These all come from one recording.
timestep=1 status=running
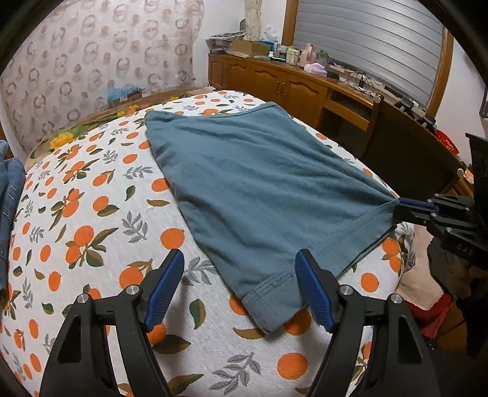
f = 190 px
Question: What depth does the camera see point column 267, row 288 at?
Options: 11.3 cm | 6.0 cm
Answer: 11.3 cm

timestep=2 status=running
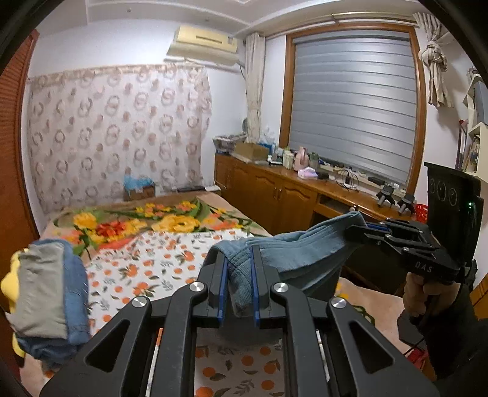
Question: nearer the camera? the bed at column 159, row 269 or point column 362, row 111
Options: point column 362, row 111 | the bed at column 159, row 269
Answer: the bed at column 159, row 269

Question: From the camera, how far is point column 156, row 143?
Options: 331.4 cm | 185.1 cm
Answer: 185.1 cm

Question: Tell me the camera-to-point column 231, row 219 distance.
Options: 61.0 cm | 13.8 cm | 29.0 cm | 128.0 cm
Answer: 128.0 cm

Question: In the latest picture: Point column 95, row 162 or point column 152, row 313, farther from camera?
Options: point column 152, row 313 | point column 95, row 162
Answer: point column 95, row 162

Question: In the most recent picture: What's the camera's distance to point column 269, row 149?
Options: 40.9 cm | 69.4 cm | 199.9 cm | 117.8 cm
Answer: 199.9 cm

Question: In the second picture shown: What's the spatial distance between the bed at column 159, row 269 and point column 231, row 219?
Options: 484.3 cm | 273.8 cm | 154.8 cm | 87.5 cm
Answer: 87.5 cm

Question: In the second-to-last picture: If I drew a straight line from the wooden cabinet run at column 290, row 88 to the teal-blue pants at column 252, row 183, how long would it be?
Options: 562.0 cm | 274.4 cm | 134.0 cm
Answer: 134.0 cm

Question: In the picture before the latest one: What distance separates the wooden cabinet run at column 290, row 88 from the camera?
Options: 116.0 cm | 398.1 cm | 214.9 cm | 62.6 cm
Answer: 116.0 cm

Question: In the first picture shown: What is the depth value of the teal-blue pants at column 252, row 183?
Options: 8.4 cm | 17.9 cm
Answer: 17.9 cm

